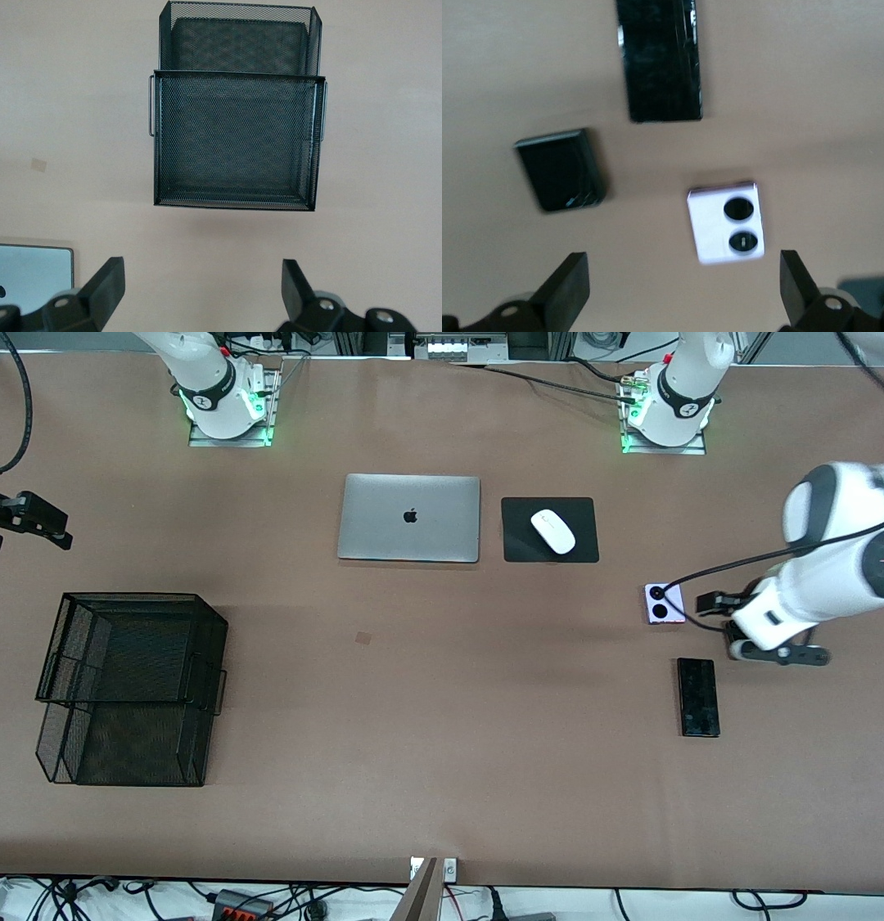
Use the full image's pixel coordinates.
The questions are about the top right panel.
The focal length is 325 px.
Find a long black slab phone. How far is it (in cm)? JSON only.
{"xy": [658, 32], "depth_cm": 29.8}
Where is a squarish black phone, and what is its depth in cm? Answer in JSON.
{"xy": [562, 169], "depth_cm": 33.5}
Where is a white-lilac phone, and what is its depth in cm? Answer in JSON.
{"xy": [726, 224], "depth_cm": 35.1}
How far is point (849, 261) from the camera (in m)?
0.378
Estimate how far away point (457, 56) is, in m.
0.314
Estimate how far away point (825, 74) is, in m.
0.315
